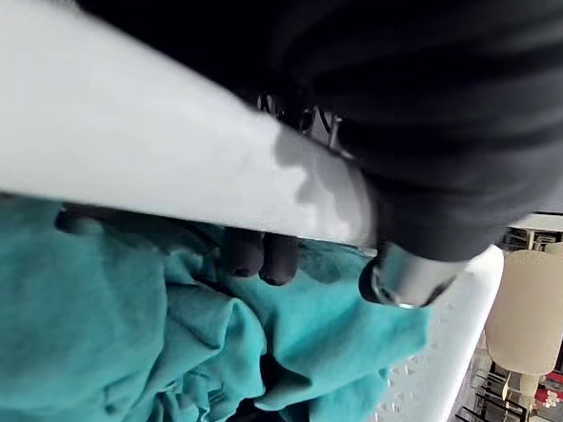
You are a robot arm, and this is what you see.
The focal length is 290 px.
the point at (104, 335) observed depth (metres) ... 0.083
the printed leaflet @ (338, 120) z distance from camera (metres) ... printed leaflet not visible
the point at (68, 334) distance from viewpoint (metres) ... 0.079
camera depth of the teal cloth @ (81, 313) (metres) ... 0.083
